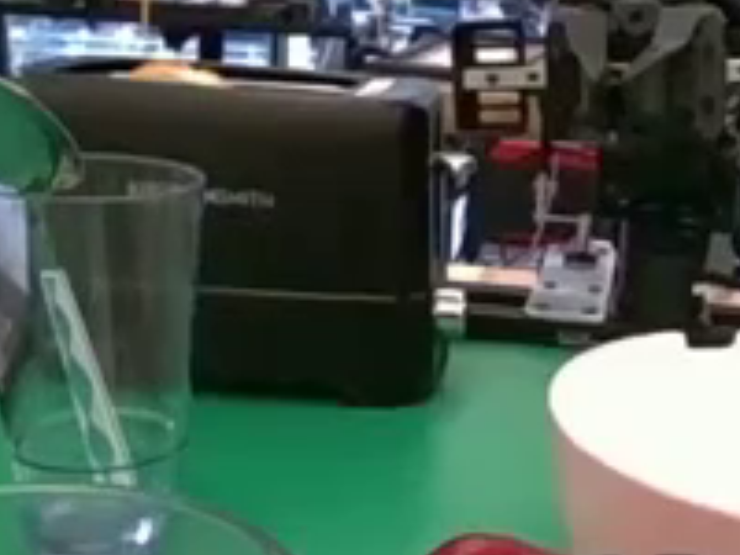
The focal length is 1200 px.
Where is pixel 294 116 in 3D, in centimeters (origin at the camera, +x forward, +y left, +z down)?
(61.5, 3.5, -7.8)

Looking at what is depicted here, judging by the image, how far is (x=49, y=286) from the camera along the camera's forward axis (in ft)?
1.430

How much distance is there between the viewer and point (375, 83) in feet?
2.231

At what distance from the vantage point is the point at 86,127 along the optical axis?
62.6 cm

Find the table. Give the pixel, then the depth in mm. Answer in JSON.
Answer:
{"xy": [486, 482], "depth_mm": 556}

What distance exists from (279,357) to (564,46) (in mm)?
218

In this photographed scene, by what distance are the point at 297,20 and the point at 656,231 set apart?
3662mm

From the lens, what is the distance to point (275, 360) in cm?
64.5

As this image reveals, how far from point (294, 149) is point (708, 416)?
0.844 ft

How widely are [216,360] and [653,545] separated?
350 mm

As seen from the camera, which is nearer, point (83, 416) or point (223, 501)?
point (83, 416)

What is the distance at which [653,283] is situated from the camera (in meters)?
0.735

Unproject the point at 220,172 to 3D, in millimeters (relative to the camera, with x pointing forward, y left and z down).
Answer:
(623, 72, -51)

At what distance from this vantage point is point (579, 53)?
55.3cm

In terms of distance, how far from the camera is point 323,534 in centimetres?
50.5

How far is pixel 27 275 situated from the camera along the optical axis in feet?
1.428
